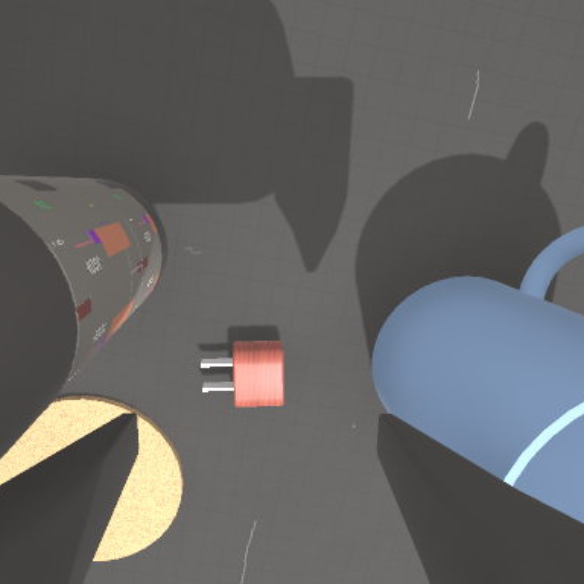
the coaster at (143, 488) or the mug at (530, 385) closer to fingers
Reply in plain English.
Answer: Go with the mug.
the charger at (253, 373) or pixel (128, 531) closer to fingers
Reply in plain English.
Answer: Go with the charger at (253, 373).
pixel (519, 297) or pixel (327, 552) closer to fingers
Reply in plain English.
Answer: Go with pixel (519, 297).
